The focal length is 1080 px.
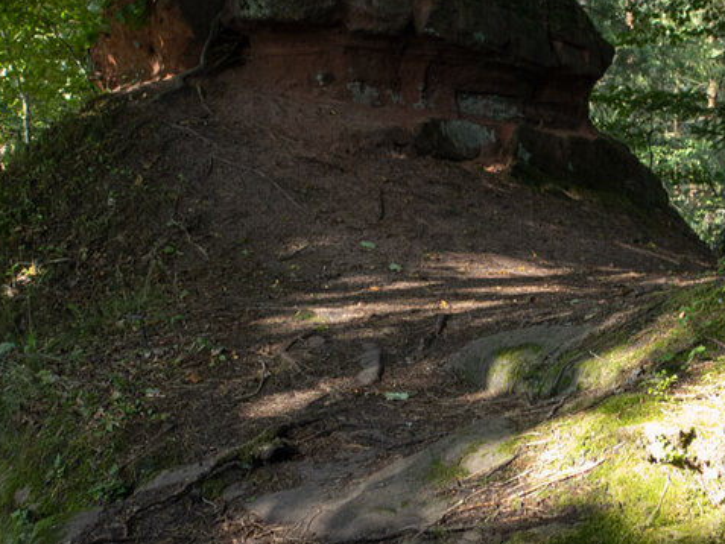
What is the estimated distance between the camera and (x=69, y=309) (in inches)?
319

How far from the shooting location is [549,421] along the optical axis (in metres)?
5.29

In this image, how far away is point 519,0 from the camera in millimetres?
11960

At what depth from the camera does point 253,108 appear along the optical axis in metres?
11.0

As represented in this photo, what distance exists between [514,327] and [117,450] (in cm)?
251

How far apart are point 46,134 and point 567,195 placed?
526 cm

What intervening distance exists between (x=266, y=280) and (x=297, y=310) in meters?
0.64

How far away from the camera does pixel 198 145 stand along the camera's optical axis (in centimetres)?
1015

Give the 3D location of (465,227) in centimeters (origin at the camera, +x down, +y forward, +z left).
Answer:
(-42, 993, -98)

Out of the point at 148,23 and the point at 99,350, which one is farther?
the point at 148,23

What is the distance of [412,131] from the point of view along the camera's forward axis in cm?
1122

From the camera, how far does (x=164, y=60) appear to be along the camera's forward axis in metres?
11.7

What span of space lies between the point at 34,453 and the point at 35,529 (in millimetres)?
688

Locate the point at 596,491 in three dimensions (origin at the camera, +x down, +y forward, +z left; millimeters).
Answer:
(949, 4620, -1021)

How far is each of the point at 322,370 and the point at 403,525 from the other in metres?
2.10

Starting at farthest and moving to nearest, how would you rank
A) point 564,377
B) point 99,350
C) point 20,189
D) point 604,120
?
1. point 604,120
2. point 20,189
3. point 99,350
4. point 564,377

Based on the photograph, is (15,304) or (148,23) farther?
(148,23)

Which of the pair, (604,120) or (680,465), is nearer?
(680,465)

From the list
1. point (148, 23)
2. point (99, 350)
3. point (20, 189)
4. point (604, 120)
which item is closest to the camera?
point (99, 350)

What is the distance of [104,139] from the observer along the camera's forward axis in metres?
10.3

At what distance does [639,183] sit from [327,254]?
515cm

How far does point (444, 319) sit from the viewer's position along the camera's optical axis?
7447mm

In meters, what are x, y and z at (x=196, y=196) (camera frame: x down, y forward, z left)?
(-0.65, 9.45, 1.37)
